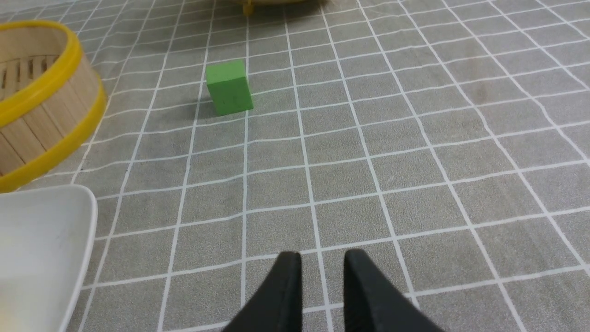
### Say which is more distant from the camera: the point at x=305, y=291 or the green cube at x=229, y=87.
the green cube at x=229, y=87

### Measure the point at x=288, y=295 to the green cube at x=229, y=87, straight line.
around 308 mm

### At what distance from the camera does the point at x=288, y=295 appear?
around 89 mm

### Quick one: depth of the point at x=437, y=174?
around 299 mm

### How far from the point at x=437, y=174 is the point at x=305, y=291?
around 128 mm

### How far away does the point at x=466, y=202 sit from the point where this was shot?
around 277 mm

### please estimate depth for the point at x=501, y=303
around 224 mm

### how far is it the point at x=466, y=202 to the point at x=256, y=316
around 228 mm

